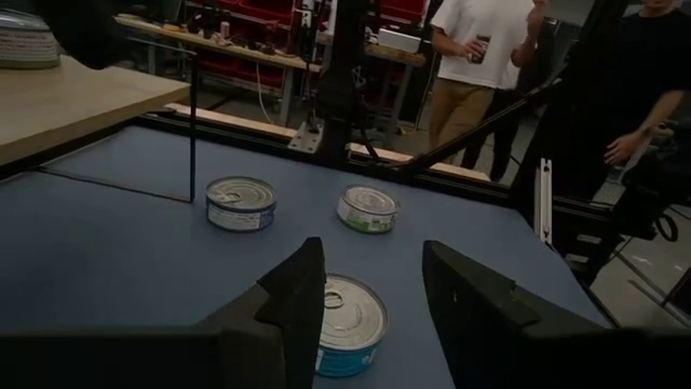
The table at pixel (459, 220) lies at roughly 0.56 metres from the camera.
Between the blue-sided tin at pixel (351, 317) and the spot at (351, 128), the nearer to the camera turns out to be the blue-sided tin at pixel (351, 317).
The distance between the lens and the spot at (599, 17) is 0.52 metres.
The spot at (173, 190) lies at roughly 0.45 metres from the camera.
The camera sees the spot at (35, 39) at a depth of 0.30 metres.
